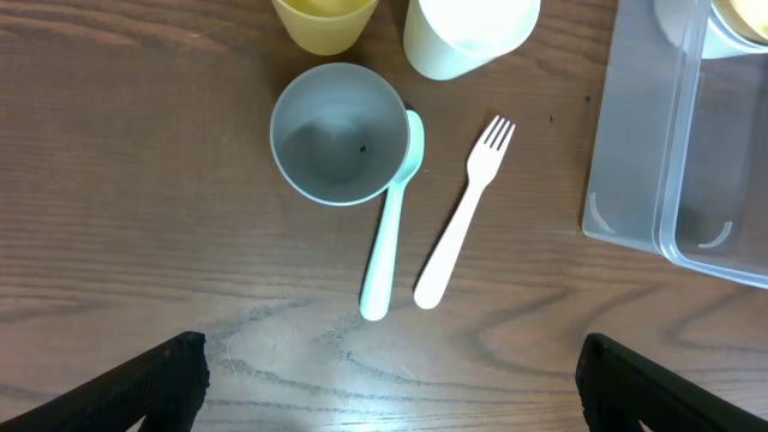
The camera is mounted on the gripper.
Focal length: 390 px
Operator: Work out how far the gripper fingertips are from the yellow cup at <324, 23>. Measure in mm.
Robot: 190 mm.
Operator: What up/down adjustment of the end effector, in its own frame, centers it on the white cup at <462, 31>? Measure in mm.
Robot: Up 70 mm.
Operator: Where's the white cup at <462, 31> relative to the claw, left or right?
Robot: Right.
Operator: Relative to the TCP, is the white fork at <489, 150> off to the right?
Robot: Yes.
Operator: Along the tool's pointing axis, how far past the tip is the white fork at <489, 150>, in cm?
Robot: 23.2 cm.
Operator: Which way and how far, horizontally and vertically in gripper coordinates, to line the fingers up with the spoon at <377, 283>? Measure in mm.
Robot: Left 7 mm and down 105 mm.
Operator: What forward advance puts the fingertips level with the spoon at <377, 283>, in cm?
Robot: 17.5 cm.
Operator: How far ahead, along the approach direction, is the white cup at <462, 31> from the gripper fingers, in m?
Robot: 0.175 m.
